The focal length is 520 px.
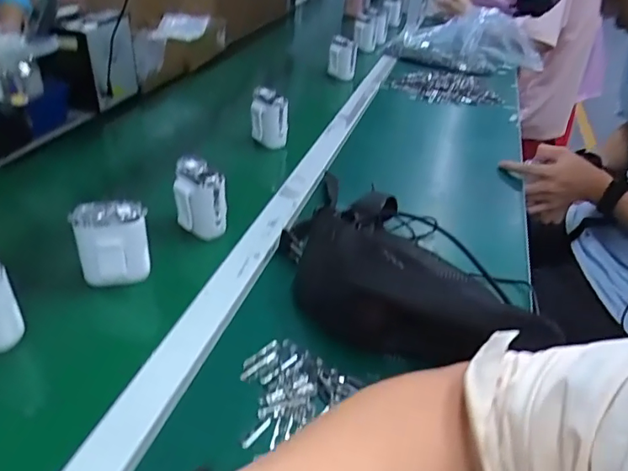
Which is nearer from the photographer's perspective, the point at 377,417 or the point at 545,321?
the point at 377,417

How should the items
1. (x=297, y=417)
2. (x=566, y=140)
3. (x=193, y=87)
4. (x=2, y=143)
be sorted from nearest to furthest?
(x=297, y=417) < (x=2, y=143) < (x=193, y=87) < (x=566, y=140)

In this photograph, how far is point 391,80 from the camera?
1.182 m

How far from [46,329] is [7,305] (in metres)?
0.083

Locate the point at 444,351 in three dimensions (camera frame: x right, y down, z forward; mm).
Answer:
(119, 106, 471)

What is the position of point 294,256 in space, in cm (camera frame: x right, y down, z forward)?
(-2.3, 2.5, 59.8)

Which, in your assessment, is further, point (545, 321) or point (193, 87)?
point (193, 87)

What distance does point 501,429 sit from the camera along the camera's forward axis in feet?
0.983

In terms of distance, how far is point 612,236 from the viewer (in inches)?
32.50

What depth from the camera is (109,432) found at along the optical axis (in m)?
0.404

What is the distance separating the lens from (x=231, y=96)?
4.692 feet

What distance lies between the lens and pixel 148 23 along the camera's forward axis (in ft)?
4.158

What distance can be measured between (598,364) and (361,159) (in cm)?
73.2

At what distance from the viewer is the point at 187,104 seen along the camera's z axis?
1.235 m

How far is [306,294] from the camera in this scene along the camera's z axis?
51.0cm

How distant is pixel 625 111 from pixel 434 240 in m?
0.533

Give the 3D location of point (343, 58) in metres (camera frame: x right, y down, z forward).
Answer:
(0.066, -0.405, 1.180)

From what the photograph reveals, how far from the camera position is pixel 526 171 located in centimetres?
81.3

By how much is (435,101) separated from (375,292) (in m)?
0.750

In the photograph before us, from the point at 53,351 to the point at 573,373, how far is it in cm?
49.4

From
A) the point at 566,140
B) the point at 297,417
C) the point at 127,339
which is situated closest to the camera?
the point at 297,417

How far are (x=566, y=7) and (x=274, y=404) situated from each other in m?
1.282

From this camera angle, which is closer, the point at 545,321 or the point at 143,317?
the point at 545,321
